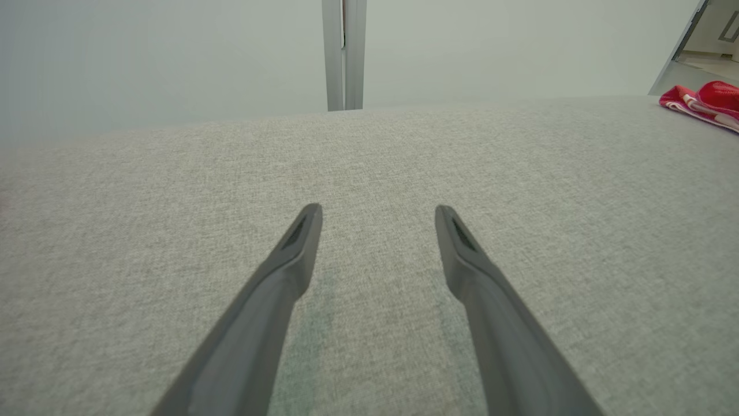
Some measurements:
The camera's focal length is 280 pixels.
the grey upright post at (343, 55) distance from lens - 54.8 cm
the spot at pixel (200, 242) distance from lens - 13.2 cm
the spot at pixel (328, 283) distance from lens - 11.8 cm
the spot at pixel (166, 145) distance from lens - 21.2 cm
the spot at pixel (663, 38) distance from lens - 75.2 cm
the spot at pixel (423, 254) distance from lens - 13.2 cm
